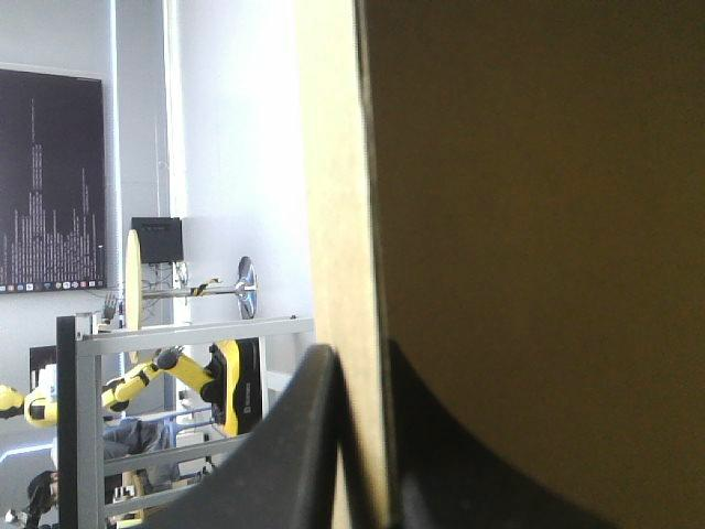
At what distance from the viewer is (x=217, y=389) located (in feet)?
9.82

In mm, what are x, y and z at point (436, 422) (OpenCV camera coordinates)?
(13, 28, 82)

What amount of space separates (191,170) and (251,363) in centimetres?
213.8

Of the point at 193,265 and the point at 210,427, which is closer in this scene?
the point at 210,427

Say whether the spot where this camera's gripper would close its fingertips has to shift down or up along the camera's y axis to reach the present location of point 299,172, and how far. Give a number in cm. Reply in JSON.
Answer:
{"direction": "up", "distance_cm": 33.6}

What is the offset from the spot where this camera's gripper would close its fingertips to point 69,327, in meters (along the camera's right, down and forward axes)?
(-0.725, 0.204, 1.311)

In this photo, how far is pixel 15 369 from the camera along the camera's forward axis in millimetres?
4241

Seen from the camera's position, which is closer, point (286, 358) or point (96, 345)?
point (96, 345)

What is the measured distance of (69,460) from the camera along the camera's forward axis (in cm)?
139.7

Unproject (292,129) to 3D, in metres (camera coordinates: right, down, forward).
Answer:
(-0.266, -0.518, 2.606)

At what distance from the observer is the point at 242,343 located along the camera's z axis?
287.2 centimetres

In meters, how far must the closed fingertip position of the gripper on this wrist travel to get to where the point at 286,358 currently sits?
2.53

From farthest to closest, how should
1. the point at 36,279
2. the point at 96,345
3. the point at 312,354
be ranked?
the point at 36,279, the point at 96,345, the point at 312,354

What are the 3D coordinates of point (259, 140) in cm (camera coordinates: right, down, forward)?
(-49.2, -53.9, 302.1)

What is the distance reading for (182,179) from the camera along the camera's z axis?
468.5 centimetres

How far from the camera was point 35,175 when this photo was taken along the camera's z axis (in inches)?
175.87

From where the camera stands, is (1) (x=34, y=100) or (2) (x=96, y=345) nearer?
(2) (x=96, y=345)

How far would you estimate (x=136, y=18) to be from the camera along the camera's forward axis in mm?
4911

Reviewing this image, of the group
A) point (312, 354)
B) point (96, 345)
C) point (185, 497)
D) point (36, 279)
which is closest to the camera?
point (185, 497)

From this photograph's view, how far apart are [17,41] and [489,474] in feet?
17.90

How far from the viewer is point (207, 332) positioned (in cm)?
168.7

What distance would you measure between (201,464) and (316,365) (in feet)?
11.02

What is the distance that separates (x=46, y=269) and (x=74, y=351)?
11.368 ft

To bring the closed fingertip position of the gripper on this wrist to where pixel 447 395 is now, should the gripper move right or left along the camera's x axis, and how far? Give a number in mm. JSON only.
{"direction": "right", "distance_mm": 26}

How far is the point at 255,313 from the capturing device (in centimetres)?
311.0

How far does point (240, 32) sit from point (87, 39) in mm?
2237

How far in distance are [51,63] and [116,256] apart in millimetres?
1695
